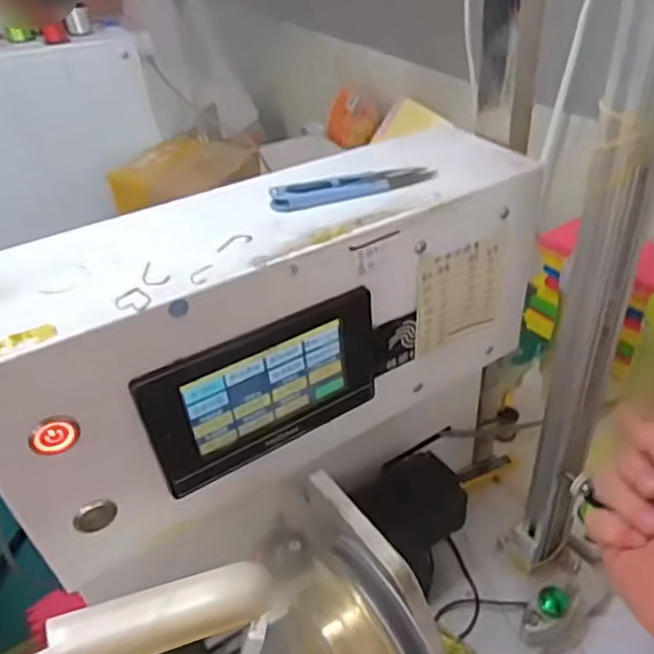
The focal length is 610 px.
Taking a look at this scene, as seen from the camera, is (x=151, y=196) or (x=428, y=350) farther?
(x=151, y=196)

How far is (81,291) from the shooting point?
299mm

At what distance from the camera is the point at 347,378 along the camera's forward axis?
37.2 cm

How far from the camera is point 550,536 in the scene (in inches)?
18.77

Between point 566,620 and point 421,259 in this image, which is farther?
point 566,620

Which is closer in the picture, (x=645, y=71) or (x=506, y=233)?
(x=645, y=71)

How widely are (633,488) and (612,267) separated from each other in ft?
0.461

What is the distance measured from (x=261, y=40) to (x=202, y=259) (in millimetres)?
1025

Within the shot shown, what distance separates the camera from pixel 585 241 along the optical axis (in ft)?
1.086

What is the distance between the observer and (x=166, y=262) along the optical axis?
12.26 inches

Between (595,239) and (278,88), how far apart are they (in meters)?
1.064

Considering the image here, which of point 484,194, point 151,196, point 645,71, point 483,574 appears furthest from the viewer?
point 151,196

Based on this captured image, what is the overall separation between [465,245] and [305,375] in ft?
0.419

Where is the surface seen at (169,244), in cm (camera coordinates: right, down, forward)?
(-7.7, -4.0, 32.4)

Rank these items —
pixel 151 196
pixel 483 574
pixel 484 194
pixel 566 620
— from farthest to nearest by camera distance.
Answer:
1. pixel 151 196
2. pixel 483 574
3. pixel 566 620
4. pixel 484 194

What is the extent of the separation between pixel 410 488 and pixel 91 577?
0.259m

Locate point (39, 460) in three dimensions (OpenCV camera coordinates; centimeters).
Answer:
(-12.8, 6.1, 28.9)

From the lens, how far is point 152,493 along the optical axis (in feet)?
1.087

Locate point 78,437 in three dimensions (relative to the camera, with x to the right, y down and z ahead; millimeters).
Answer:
(-113, 52, 297)

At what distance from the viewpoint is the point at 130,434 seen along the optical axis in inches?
12.21

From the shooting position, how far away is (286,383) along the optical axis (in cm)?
35.0

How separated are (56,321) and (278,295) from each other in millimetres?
99

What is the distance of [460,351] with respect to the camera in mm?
426
